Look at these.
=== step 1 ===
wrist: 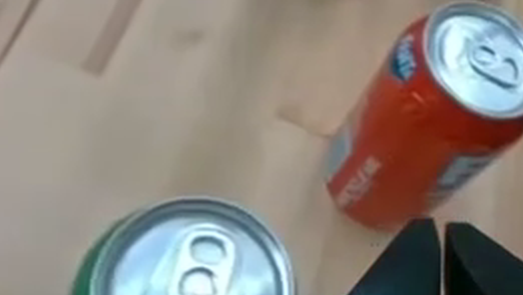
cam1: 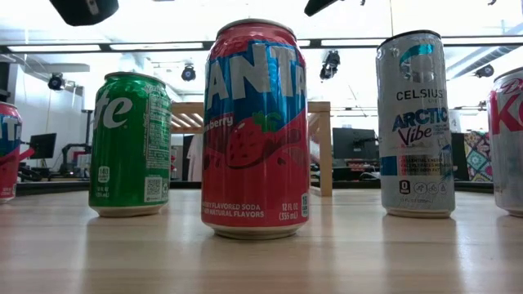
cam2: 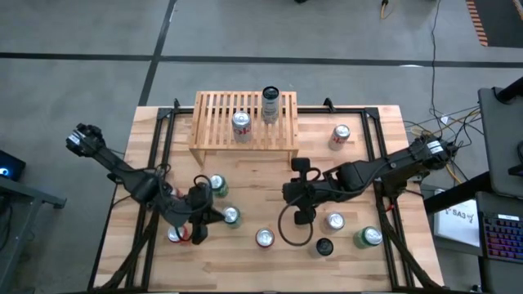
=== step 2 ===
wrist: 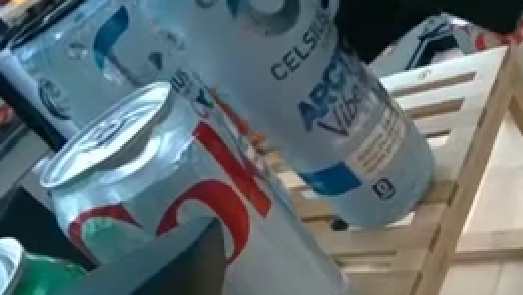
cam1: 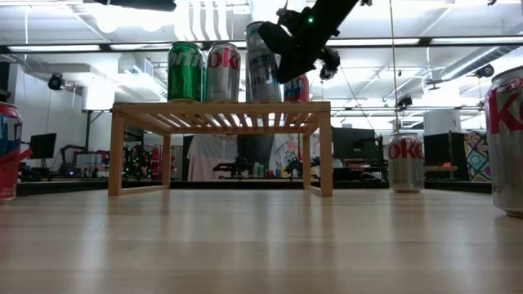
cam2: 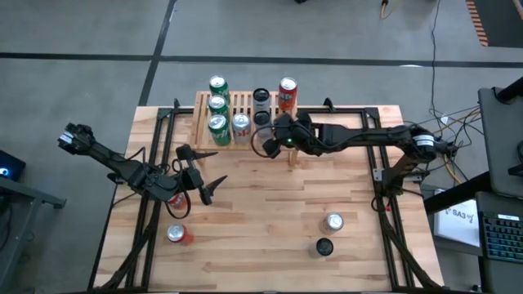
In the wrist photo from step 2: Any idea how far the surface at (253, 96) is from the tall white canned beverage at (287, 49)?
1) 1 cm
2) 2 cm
2)
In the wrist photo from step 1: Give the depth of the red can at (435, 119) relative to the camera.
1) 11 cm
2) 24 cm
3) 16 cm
2)
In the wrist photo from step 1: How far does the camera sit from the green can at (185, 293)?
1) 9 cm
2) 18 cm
2)
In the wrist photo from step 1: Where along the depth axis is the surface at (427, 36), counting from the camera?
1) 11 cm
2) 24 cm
2)
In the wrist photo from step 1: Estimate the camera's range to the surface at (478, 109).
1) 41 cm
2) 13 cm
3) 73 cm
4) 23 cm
4)
